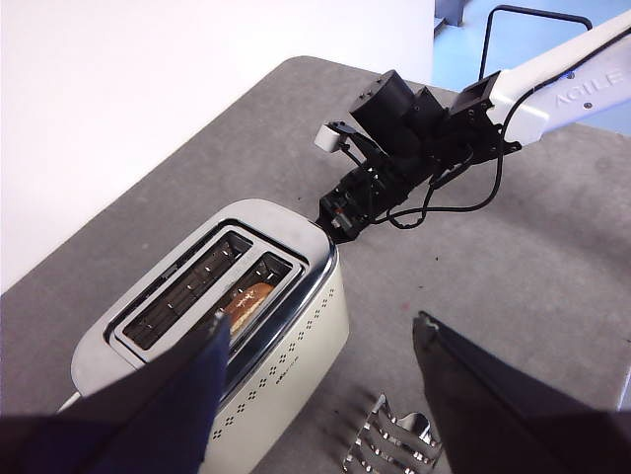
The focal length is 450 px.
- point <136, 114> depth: 756 mm
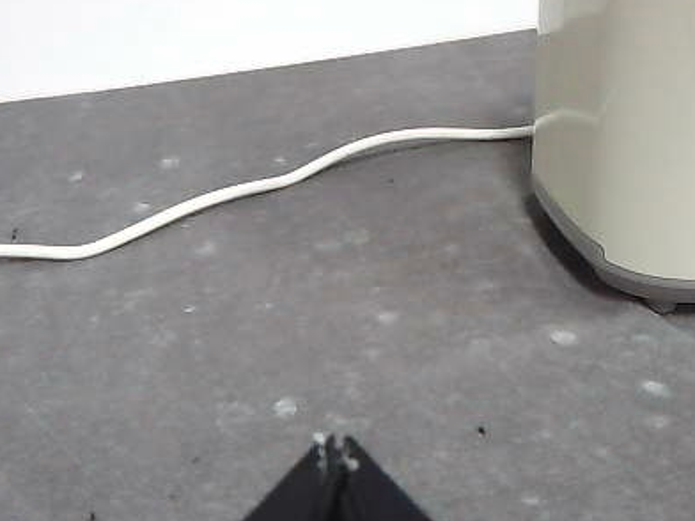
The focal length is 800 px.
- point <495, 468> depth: 288 mm
